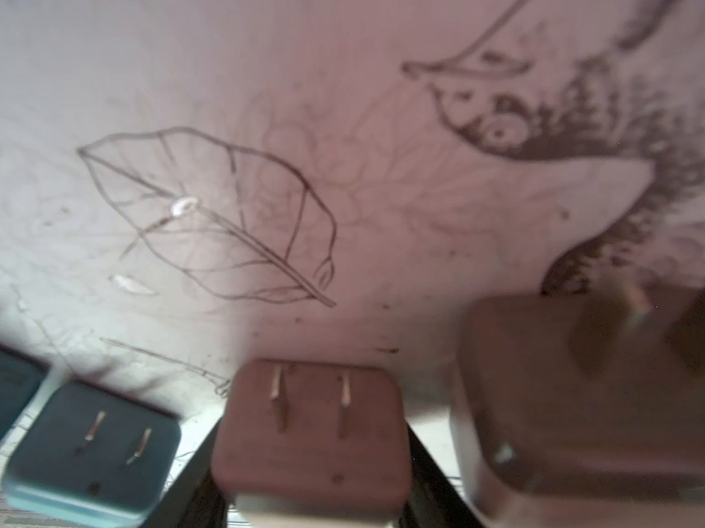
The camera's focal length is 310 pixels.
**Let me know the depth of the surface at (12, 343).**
approximately 7.7 cm

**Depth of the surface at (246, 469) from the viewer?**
approximately 6.3 cm

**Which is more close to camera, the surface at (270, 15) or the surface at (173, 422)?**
the surface at (270, 15)

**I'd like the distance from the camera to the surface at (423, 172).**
approximately 4.9 cm

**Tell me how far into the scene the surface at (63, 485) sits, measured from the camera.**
approximately 7.5 cm

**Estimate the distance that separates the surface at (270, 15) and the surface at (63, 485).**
approximately 11.5 cm

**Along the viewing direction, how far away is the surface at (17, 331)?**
approximately 7.4 cm

